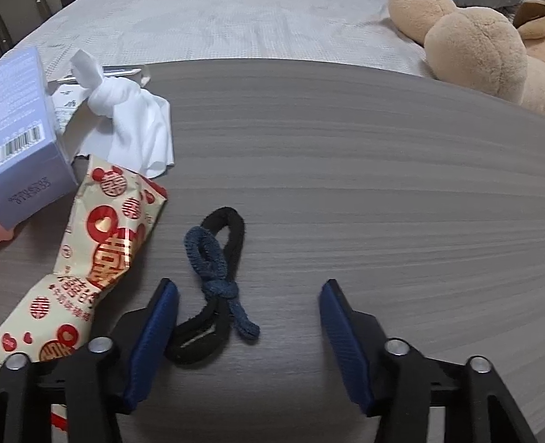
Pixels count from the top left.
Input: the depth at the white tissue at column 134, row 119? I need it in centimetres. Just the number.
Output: 15.4
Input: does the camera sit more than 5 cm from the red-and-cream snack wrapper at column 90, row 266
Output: yep
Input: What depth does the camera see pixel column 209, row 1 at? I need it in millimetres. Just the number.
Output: 609
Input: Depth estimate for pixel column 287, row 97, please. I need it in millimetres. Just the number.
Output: 202
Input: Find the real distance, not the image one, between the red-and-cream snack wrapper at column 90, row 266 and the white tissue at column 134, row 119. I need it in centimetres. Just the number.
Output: 9.0
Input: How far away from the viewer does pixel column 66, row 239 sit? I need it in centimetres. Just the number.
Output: 10.8
